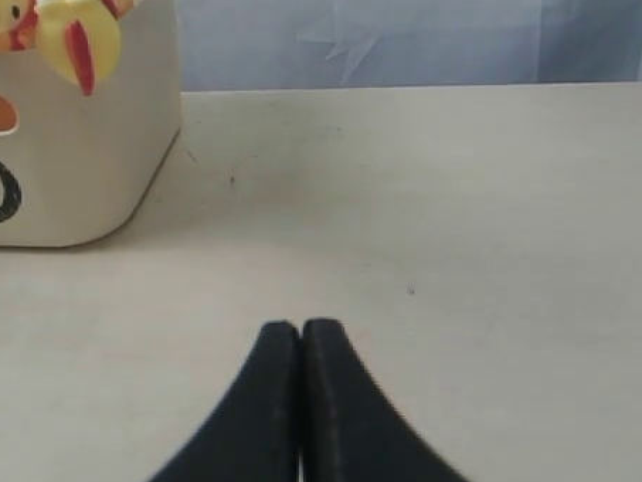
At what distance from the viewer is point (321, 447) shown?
0.086 m

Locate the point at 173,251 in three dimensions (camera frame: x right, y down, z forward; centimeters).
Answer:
(-9.9, 0.7, 47.0)

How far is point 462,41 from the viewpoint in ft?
2.539

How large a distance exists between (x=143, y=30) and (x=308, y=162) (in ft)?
0.553

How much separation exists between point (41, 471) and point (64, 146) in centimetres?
18.7

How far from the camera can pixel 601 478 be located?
12.88 inches

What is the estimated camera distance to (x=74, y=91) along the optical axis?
403 millimetres

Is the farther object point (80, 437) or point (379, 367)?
point (379, 367)

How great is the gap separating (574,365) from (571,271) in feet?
0.268

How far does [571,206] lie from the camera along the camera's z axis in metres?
0.507

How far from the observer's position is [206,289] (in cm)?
43.8

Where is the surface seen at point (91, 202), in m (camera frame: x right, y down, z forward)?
(-0.151, -0.026, 0.456)

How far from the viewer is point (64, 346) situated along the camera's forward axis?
15.71 inches

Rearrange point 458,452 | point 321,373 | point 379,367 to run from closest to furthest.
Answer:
point 321,373 < point 458,452 < point 379,367

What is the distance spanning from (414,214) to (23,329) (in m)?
0.266

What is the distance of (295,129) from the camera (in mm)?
617

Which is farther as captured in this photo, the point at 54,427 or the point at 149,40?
the point at 149,40

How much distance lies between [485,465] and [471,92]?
427 millimetres

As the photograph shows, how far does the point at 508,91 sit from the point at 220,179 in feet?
1.004

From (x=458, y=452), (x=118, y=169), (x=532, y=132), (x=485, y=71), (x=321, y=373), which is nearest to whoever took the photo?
(x=321, y=373)

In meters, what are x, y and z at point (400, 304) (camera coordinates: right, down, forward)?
(0.047, 0.037, 0.424)

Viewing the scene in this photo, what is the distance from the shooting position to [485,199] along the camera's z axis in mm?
517

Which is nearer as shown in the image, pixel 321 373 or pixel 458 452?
pixel 321 373
